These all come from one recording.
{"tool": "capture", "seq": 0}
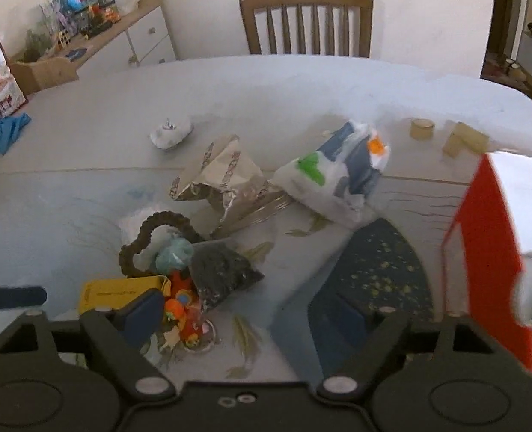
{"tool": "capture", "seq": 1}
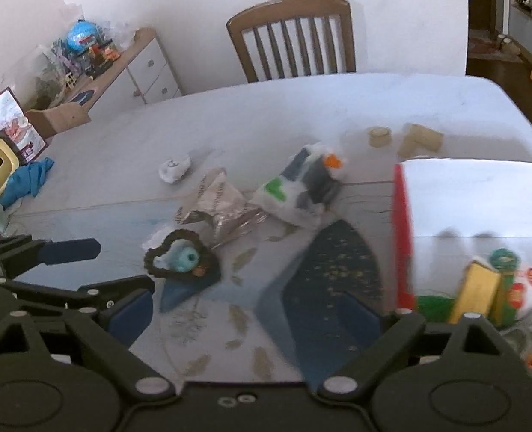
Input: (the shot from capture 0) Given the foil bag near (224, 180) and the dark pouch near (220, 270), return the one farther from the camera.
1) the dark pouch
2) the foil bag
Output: 2
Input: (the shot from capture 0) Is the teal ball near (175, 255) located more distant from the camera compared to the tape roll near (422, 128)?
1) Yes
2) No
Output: 2
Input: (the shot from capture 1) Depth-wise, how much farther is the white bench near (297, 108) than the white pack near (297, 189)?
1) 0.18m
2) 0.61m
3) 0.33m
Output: 1
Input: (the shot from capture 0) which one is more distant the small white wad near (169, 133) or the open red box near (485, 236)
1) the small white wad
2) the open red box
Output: 1
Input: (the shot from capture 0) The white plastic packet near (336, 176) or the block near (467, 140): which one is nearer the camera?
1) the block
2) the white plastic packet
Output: 2
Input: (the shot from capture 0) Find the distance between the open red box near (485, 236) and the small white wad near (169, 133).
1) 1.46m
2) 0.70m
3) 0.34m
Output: 3
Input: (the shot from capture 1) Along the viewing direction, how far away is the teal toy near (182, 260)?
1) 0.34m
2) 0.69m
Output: 1
